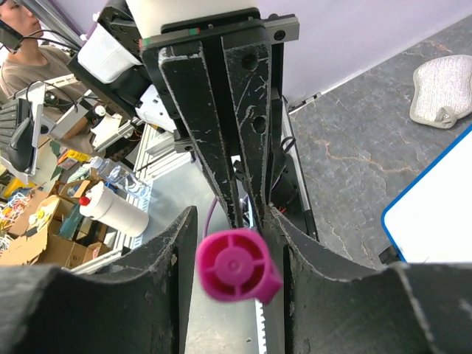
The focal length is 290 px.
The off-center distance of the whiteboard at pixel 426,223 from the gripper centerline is 23.9 cm right.
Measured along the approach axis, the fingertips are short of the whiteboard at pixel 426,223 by 9.5 cm.
